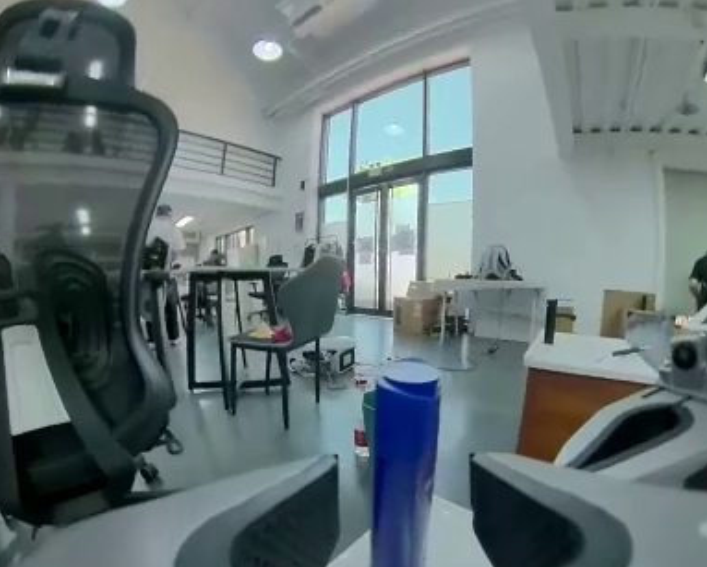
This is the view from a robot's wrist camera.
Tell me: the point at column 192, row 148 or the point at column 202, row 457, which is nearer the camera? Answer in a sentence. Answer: Out of the point at column 192, row 148 and the point at column 202, row 457, closest to the camera is the point at column 202, row 457.
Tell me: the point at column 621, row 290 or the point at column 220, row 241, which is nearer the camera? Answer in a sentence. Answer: Out of the point at column 621, row 290 and the point at column 220, row 241, closest to the camera is the point at column 621, row 290.
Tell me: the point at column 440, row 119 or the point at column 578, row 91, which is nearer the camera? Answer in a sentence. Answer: Out of the point at column 440, row 119 and the point at column 578, row 91, closest to the camera is the point at column 578, row 91.
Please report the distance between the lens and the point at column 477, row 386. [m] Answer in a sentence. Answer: Along the camera's viewing axis, the point at column 477, row 386 is 1.71 m out.
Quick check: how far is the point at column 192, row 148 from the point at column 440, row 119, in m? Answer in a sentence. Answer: Taking depth into account, the point at column 192, row 148 and the point at column 440, row 119 are 4.53 m apart.
